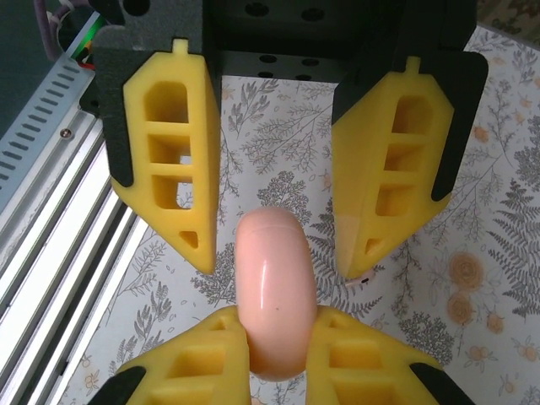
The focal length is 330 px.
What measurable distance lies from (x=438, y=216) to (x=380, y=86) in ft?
1.045

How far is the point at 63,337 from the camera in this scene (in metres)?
0.278

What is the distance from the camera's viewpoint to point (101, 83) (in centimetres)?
7.8

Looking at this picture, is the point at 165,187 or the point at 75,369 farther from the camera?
the point at 75,369

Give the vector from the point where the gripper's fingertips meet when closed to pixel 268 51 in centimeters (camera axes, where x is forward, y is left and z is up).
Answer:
(1.6, 0.2, 8.6)

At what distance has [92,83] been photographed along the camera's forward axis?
339 millimetres

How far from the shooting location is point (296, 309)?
0.077 meters

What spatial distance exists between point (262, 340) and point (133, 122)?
0.199 feet

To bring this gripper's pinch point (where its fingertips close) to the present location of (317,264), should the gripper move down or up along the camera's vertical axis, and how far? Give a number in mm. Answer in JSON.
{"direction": "down", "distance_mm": 26}

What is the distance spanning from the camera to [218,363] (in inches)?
2.83

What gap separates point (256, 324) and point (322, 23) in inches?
3.38

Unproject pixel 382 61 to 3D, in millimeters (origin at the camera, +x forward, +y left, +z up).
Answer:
(86, -29, 37)

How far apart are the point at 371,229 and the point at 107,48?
0.270 ft

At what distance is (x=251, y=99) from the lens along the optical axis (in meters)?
0.371

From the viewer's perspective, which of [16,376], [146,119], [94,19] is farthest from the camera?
[94,19]

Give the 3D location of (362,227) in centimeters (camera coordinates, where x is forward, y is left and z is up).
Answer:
(9.5, -2.6, -0.7)

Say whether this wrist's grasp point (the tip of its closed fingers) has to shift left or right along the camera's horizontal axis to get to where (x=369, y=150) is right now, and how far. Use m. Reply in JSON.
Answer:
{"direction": "right", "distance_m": 0.025}

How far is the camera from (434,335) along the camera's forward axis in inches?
12.61

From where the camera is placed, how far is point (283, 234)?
86 mm

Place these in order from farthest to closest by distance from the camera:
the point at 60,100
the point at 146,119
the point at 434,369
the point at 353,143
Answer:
the point at 60,100 > the point at 353,143 > the point at 146,119 > the point at 434,369

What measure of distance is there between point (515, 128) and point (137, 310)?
0.487m

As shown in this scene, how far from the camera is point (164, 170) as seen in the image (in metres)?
0.086

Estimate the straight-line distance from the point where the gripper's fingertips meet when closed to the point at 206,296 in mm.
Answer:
222

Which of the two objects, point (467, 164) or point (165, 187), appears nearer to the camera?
point (165, 187)

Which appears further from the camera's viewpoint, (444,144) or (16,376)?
(16,376)

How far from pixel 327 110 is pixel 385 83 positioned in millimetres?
311

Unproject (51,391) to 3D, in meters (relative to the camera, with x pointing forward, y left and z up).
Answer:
(0.264, 0.180, -0.154)
